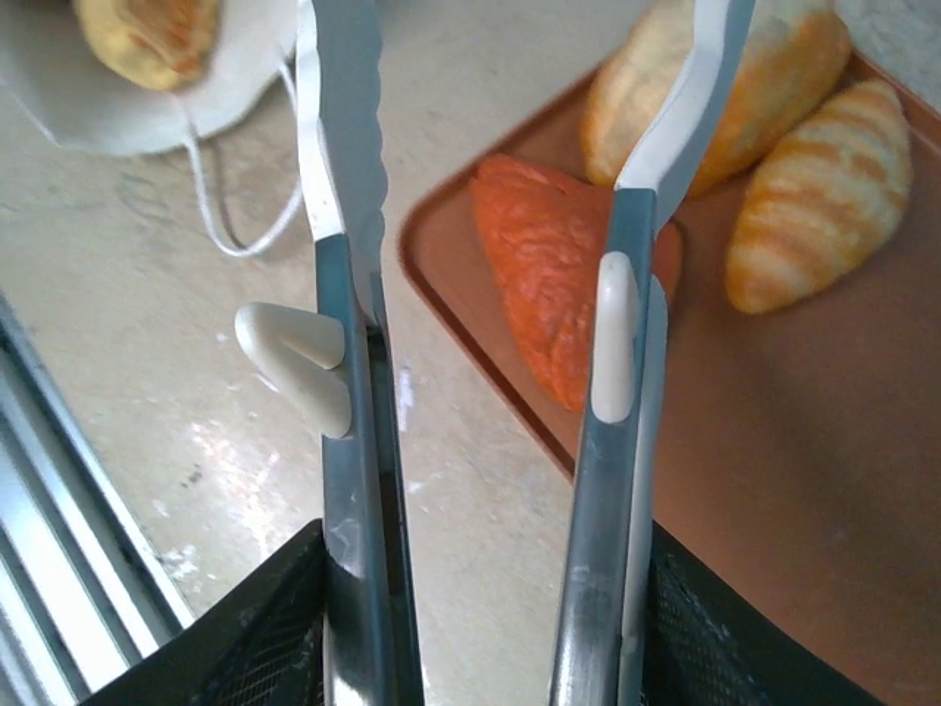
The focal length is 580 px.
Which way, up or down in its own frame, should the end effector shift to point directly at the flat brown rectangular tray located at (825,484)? It's down in the gripper's frame.
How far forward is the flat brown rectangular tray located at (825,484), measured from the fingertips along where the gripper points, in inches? 5.6 inches ahead.
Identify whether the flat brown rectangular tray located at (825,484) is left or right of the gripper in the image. Right.
